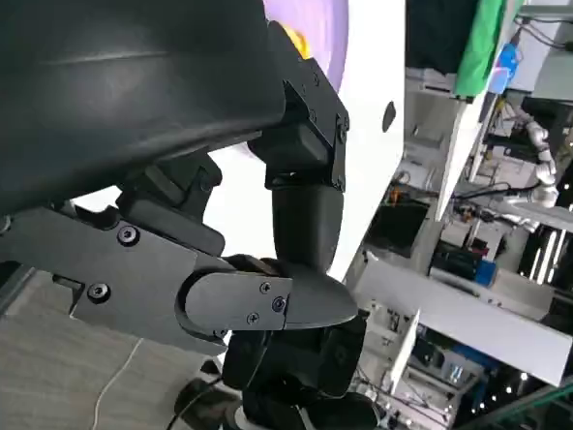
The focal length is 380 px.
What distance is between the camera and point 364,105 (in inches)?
23.33

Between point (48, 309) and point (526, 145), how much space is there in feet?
8.755

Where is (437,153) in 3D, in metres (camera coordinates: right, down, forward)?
(0.519, -0.211, 1.301)

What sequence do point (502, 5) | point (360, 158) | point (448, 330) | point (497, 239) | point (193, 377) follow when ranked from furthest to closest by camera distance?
point (497, 239) > point (448, 330) > point (193, 377) > point (502, 5) > point (360, 158)

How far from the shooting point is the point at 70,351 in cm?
116.2

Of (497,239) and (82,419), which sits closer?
(82,419)

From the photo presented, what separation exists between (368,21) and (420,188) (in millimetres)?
2156

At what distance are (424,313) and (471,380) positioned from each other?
208.8cm

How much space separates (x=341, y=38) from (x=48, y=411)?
4.430 ft

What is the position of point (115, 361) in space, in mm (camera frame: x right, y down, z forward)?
(-609, 525, 1346)

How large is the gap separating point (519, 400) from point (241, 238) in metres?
4.337

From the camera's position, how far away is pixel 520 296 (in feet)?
13.713

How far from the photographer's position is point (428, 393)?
419.2 cm

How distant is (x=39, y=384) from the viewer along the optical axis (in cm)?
110.2

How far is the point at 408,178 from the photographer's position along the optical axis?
2533 mm

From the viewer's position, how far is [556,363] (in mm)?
2264

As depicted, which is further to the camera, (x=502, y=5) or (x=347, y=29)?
(x=502, y=5)

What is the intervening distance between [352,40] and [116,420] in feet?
5.135

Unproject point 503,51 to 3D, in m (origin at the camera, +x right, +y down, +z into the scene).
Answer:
(0.700, -0.529, 1.218)

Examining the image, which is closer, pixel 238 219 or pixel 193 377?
pixel 238 219

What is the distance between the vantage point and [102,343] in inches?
49.85

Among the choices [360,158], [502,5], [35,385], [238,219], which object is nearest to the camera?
[238,219]

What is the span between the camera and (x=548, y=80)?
1193mm
